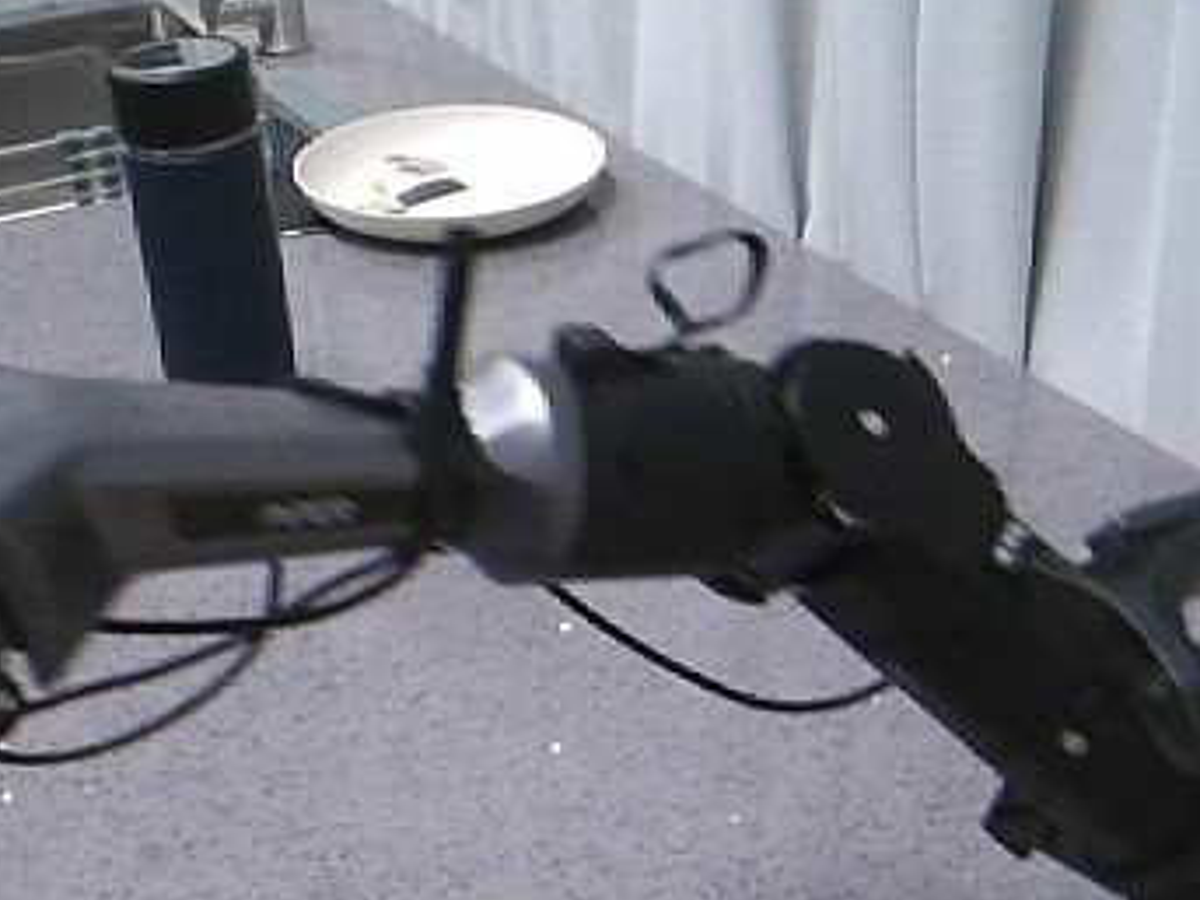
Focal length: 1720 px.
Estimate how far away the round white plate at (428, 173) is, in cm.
122.9
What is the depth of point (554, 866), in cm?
65.9
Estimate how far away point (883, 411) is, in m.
0.434
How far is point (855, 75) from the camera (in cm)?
104.6
